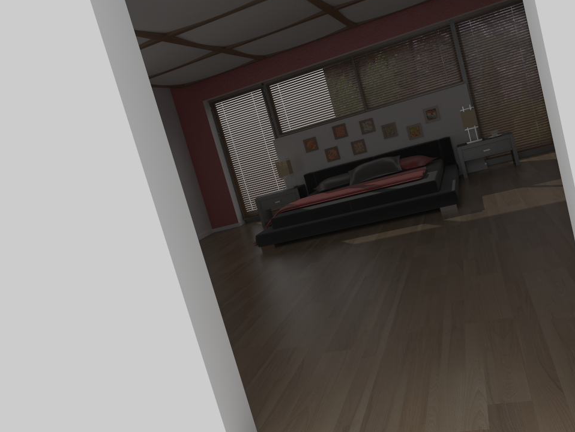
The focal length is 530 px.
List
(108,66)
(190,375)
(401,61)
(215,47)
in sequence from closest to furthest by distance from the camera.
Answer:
1. (108,66)
2. (190,375)
3. (215,47)
4. (401,61)

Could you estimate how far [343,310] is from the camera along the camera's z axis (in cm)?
319

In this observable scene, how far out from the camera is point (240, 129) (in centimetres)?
861

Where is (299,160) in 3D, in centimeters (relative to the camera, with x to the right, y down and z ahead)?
(19, -85, 812)

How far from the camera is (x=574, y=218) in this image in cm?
147

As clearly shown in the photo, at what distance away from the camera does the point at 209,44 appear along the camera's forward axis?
236 inches

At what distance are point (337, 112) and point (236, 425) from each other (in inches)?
262

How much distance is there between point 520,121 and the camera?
289 inches

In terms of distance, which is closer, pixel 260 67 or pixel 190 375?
pixel 190 375

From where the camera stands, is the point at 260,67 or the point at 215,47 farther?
the point at 260,67

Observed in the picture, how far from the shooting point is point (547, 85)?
140 centimetres

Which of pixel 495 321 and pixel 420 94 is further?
pixel 420 94

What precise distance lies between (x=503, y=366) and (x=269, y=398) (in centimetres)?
98

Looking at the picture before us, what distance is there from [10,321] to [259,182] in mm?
6772

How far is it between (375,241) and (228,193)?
4.35m

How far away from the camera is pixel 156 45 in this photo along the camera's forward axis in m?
5.43

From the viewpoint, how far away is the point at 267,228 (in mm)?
6221

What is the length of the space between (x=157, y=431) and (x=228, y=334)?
1.43 m

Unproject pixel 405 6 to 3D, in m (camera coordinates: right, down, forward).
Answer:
(1.52, -2.69, 6.84)

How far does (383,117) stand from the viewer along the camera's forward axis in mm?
7607

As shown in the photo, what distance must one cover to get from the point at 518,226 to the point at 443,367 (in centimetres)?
214

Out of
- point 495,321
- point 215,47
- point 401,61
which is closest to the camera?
point 495,321

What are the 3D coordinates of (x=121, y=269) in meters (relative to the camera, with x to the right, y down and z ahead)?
(-0.57, 0.18, 1.82)
